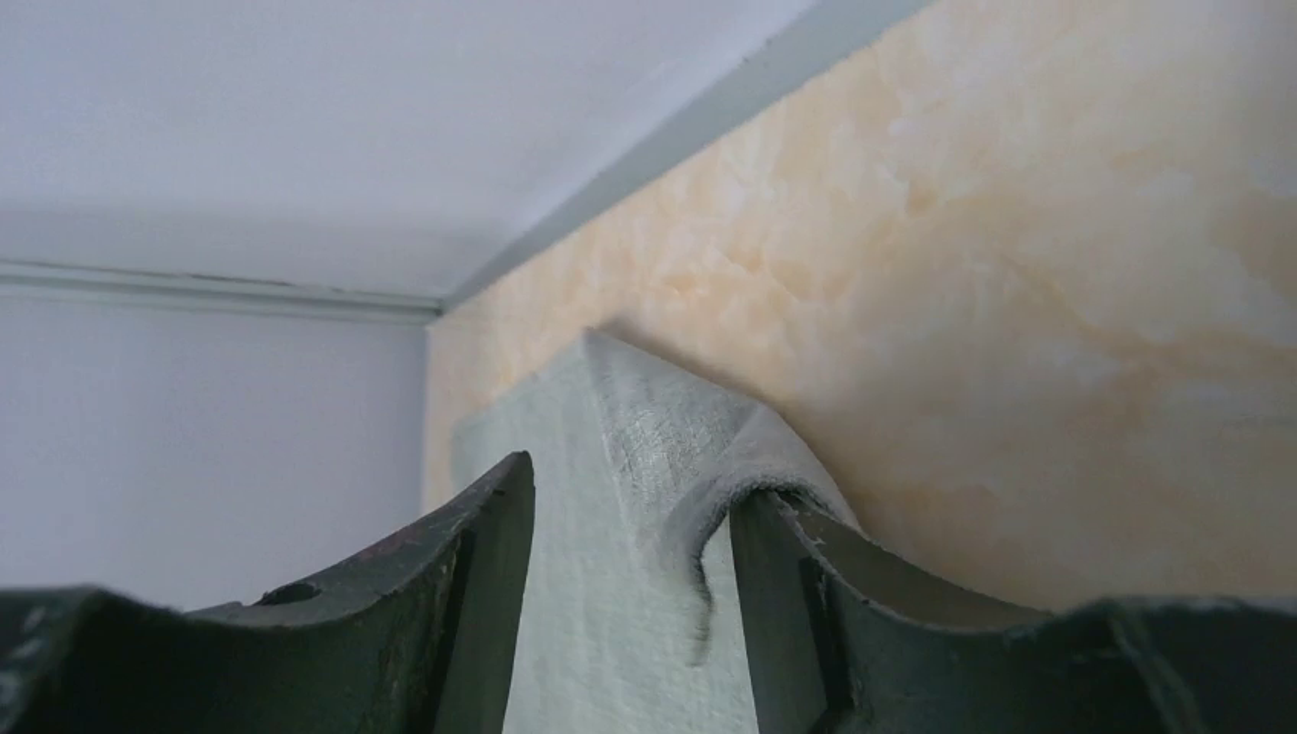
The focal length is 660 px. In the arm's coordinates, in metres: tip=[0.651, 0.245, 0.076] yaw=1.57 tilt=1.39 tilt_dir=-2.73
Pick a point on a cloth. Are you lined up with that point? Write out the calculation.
Cloth: pixel (655, 447)
Spot straight below the gripper: (703, 466)
Error right in the picture: about -0.030 m
Error up in the picture: about 0.009 m
Picture right, in the arm's axes = (cos(yaw), sin(yaw)) = (cos(1.57), sin(1.57)) = (0.001, 1.000)
Picture up, in the arm's axes = (-sin(yaw), cos(yaw)) = (-1.000, 0.001)
Move = error right * picture right + error up * picture up = -0.030 * (0.001, 1.000) + 0.009 * (-1.000, 0.001) = (-0.009, -0.030) m
Target = tip + move = (0.651, 0.245) + (-0.009, -0.030) = (0.642, 0.215) m
Length of the move = sqrt((-0.009)^2 + (-0.030)^2) = 0.031 m
Lined up (within 0.02 m)? 0.031 >= 0.02, so no
